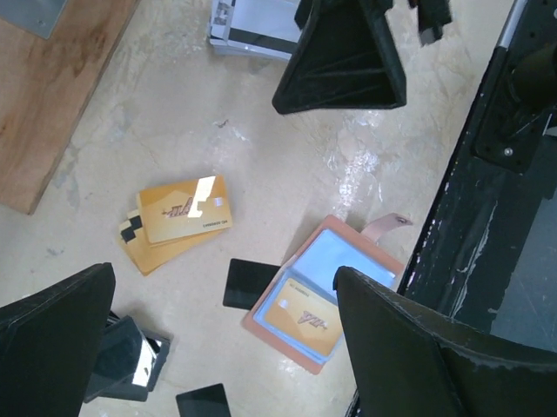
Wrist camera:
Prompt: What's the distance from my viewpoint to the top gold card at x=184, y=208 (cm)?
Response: The top gold card at x=184, y=208 sits about 37.7 cm away.

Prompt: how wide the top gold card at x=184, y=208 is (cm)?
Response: Approximately 5.3 cm.

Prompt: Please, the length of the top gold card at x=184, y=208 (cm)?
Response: I'd put the top gold card at x=184, y=208 at 8.8 cm.

